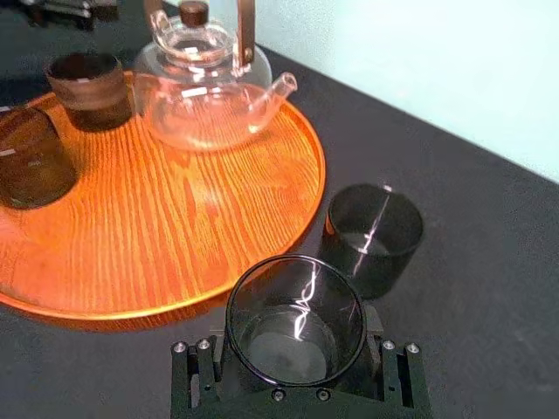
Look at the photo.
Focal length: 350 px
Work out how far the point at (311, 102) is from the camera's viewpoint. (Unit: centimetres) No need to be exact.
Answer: 43cm.
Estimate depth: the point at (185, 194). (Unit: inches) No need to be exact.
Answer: 12in.
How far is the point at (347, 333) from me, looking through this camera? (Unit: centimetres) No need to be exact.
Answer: 18cm.
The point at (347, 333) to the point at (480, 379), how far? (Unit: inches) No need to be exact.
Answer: 4in.
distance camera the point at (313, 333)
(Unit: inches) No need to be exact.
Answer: 8in.
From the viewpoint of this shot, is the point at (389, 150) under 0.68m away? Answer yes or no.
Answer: Yes.
